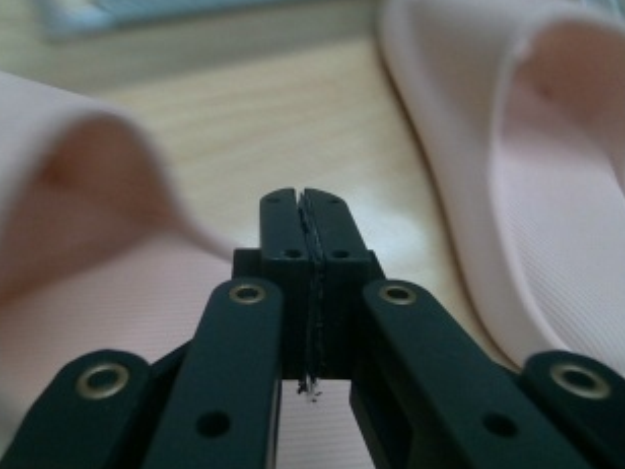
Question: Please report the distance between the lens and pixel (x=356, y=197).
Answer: Approximately 8.7 inches.

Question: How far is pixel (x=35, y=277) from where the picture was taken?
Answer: Approximately 6.4 inches.

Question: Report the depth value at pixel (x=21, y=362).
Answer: Approximately 5.9 inches.

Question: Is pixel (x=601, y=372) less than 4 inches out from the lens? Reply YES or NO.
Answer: YES.

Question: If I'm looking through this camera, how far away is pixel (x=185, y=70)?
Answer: Approximately 9.2 inches.

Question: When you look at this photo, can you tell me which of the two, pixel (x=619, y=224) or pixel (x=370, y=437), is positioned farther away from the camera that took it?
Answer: Pixel (x=619, y=224).

